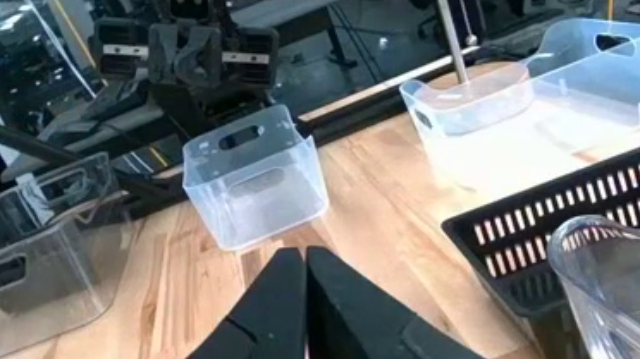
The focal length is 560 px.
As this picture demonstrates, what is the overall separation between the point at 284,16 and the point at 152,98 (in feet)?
1.10

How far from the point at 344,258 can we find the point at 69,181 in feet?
1.42

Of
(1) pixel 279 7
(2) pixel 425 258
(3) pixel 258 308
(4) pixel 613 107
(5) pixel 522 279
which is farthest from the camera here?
(1) pixel 279 7

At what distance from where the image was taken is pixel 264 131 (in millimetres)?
699

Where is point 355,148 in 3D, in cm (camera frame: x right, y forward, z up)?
(4.3, 71.7, 4.0)

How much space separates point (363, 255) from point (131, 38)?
318 mm

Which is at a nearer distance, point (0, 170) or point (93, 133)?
point (0, 170)

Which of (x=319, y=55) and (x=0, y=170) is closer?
(x=0, y=170)

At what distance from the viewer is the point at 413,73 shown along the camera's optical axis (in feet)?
2.89

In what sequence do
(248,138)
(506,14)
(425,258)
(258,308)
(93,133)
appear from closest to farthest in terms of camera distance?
1. (258,308)
2. (425,258)
3. (248,138)
4. (93,133)
5. (506,14)

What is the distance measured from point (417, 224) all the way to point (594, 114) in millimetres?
210

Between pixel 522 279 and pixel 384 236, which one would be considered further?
pixel 384 236

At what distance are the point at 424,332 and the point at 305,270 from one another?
26mm

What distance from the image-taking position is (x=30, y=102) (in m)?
3.69

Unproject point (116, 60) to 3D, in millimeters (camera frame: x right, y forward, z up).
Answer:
(-213, 553, 124)

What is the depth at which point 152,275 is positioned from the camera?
0.58 meters

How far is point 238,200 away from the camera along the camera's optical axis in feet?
1.80

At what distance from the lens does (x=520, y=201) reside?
0.39 metres

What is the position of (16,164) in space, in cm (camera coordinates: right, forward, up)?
(-44.7, 76.4, 2.3)

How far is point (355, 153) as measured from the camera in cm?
69.8

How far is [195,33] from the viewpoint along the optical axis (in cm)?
52.6

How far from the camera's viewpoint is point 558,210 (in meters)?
0.39

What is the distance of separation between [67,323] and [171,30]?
12.33 inches
